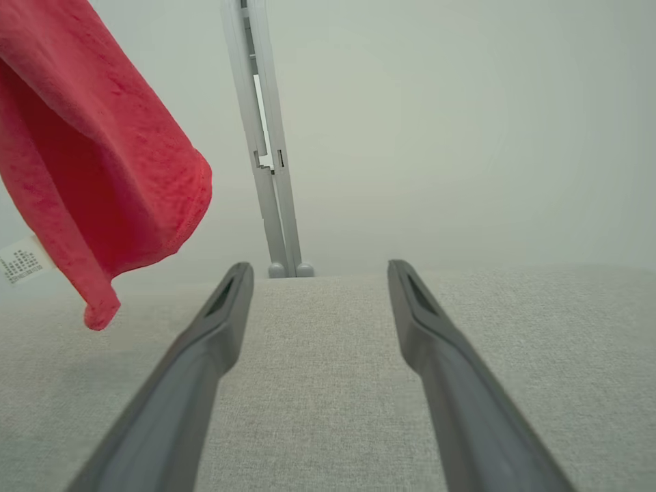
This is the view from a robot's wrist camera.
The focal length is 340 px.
**Compute the depth of the slim metal post at x=264, y=173 in camera coordinates. I need it in meters.**
It's 0.721 meters away.

**Need the closer of the spot at x=332, y=333 and the spot at x=627, y=430 to the camera.**
The spot at x=627, y=430 is closest.

**From the spot at x=627, y=430, how far is the slim metal post at x=264, y=173, in meters?**
They're about 0.658 meters apart.

**Taking depth into account, what's the distance between the spot at x=613, y=197 and the spot at x=591, y=265, in meters?**
The distance is about 0.355 meters.

**What's the range from the camera to the spot at x=613, y=197, in meters?**
The camera is 0.692 meters from the spot at x=613, y=197.

**how far is the spot at x=332, y=333 from the spot at x=582, y=382 in real life
I need it in meters.**
0.207 meters or so.

**The spot at x=292, y=158 is how far from the spot at x=301, y=311, in meters?**
~0.402 meters

